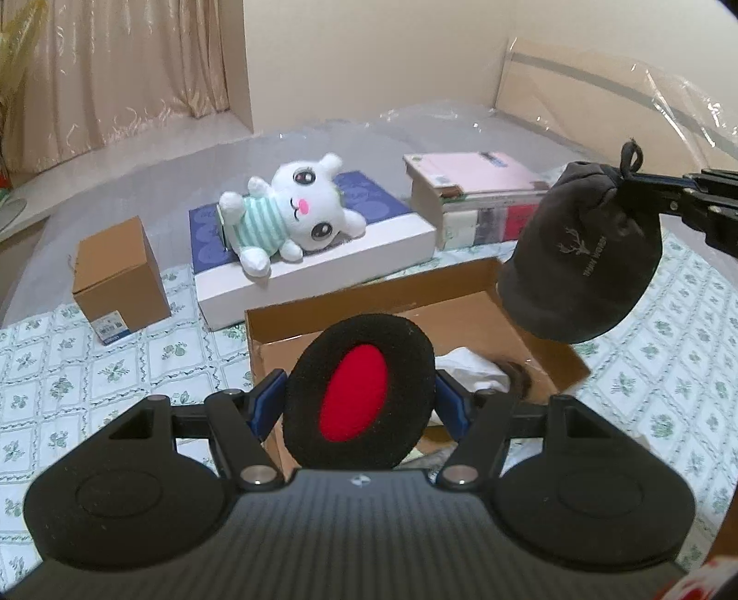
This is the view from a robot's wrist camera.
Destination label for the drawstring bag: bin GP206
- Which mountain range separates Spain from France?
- The Pyrenees separate Spain from France.
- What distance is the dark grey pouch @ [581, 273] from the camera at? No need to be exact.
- About 190 mm from the camera.
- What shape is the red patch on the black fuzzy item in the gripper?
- Oval
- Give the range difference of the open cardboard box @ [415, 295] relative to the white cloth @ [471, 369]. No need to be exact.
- 125 mm behind.
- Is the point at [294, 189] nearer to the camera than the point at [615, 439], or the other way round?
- Should be the point at [615, 439].
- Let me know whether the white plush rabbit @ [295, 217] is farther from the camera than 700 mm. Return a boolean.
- false
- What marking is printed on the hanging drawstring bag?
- A deer head with antlers, above some lettering
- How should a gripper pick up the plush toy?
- Gently, around its soft body
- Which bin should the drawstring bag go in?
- Bin GP206
